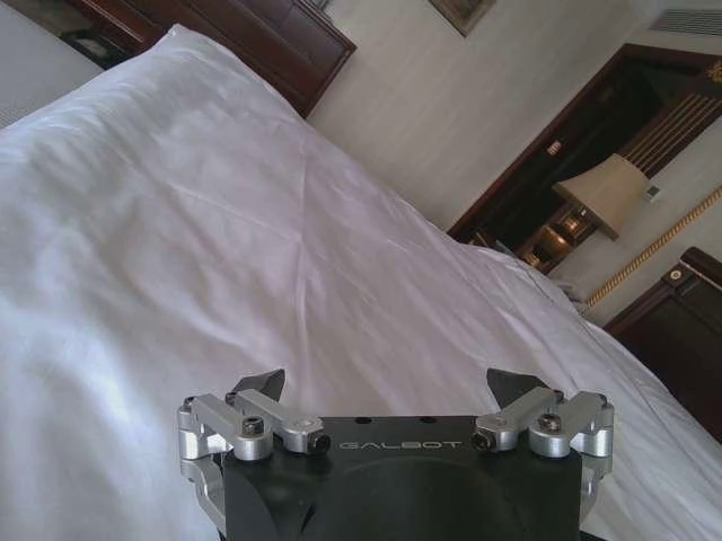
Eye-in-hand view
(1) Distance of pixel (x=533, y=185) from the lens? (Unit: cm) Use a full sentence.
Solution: In camera coordinates, pixel (x=533, y=185) has a depth of 349.9 cm.
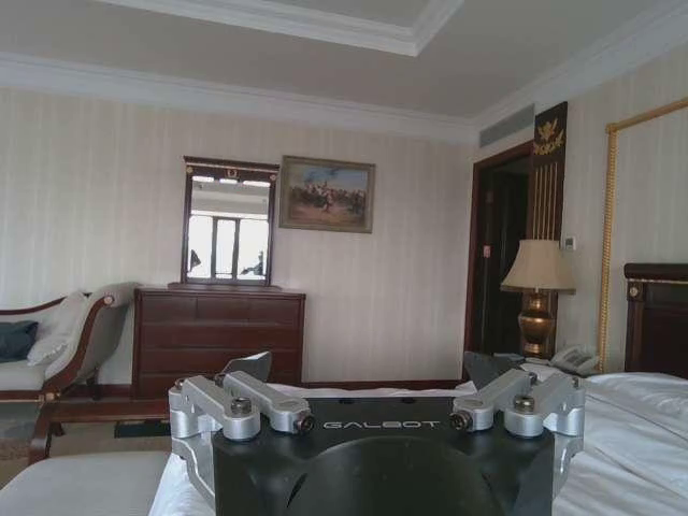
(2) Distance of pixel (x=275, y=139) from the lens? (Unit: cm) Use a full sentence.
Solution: In camera coordinates, pixel (x=275, y=139) has a depth of 350.2 cm.
